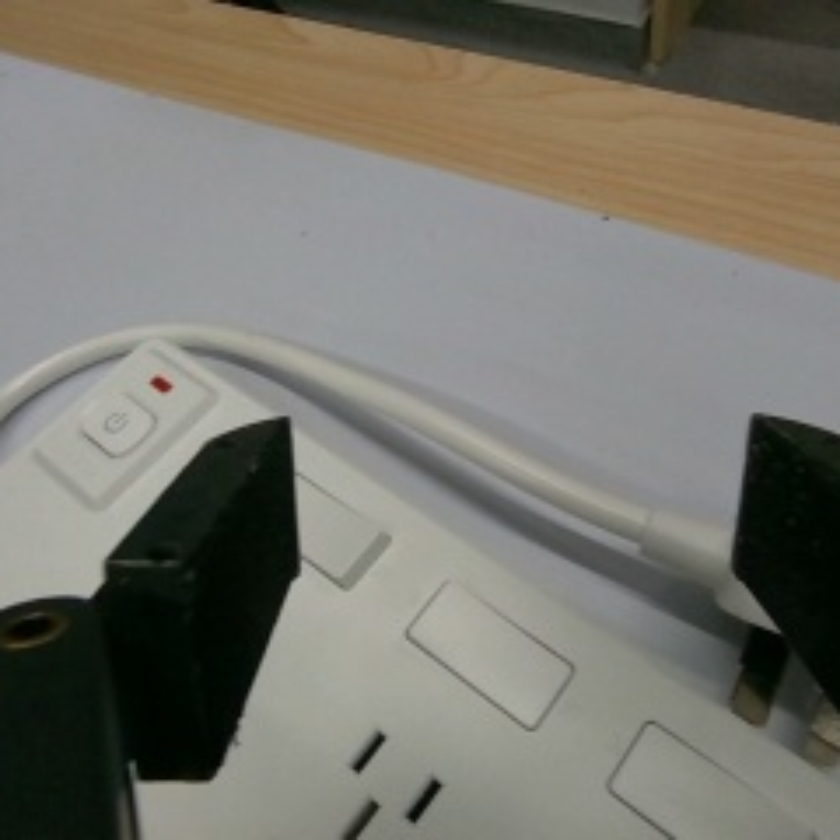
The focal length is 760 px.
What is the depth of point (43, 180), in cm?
28.7
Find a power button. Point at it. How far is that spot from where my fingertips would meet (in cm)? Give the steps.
Where the fingertips would meet: pixel (513, 463), depth ≈ 11.2 cm
Power button: pixel (117, 425), depth ≈ 17.8 cm
Forward = object depth − fingertip depth = 17.8 − 11.2 = 6.6 cm
Right of the fingertips ≈ -8.8 cm
Down from the fingertips ≈ -0.5 cm
Distance = √(forward² + right² + down²) = √(6.6² + (-8.8)² + (-0.5)²) = 11.0 cm
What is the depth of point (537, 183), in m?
0.281
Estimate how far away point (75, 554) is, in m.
0.162
